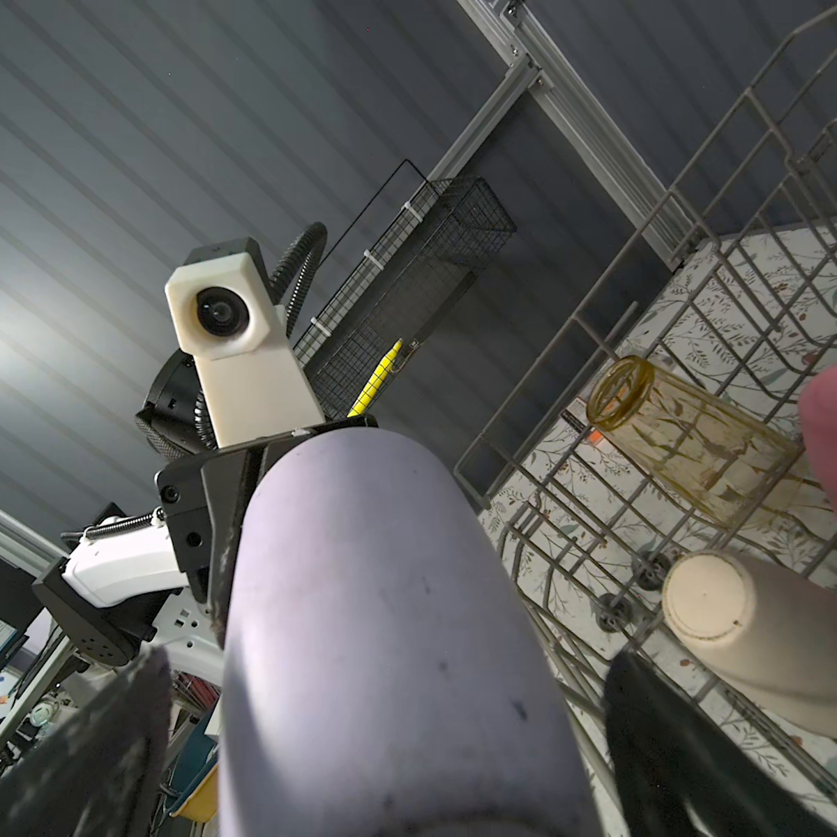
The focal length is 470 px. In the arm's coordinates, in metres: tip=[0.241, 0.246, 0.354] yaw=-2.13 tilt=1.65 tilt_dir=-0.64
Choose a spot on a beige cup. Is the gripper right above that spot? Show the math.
Beige cup: at (758, 637)
Going straight down, the gripper lands at: (382, 675)
Gap right in the image ≈ 0.056 m
Gap up in the image ≈ 0.110 m
Image right, in the arm's axes = (cos(yaw), sin(yaw)) = (cos(-2.13), sin(-2.13)) = (-0.531, -0.848)
Image up, in the arm's axes = (-sin(yaw), cos(yaw)) = (0.848, -0.531)
Move = gap right × image right + gap up × image up = 0.056 × (-0.531, -0.848) + 0.110 × (0.848, -0.531) = (0.064, -0.106) m
Target = tip + move = (0.241, 0.246) + (0.064, -0.106) = (0.305, 0.140) m
Distance to move = √(0.064² + (-0.106)²) = 0.124 m
Lined up (within 0.02 m)? 0.124 ≥ 0.02, so no
